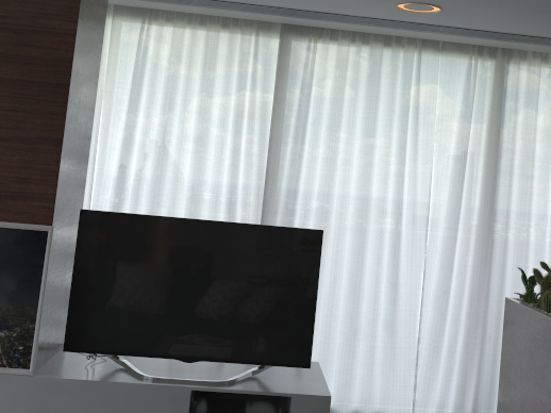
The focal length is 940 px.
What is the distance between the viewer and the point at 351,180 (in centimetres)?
627

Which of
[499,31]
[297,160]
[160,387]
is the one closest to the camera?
[160,387]

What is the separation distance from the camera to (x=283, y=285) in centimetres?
492

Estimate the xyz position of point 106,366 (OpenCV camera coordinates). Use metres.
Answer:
(-0.85, 0.80, 5.03)

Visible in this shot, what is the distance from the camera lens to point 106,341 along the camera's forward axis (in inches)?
193

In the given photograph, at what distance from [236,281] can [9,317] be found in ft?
3.57

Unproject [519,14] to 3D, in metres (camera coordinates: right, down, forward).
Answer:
(1.34, -1.05, 4.99)

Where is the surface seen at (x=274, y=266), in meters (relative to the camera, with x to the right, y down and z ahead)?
(0.00, 0.30, 4.91)

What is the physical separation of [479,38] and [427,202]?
1.15 m

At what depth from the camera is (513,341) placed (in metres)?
5.33

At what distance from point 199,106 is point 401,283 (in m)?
1.78

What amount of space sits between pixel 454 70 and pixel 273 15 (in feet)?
4.34

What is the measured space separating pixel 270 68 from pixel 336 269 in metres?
1.40

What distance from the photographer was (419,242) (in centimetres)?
627

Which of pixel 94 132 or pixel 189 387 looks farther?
pixel 94 132

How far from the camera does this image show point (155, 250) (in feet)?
16.1

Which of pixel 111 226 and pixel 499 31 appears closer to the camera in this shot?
pixel 111 226

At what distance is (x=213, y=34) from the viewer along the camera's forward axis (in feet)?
20.3

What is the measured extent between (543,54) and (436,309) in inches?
73.9

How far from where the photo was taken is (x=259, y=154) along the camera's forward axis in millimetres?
6256

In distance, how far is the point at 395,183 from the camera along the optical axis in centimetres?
625

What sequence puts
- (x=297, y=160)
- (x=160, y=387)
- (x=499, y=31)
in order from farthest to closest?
1. (x=297, y=160)
2. (x=499, y=31)
3. (x=160, y=387)
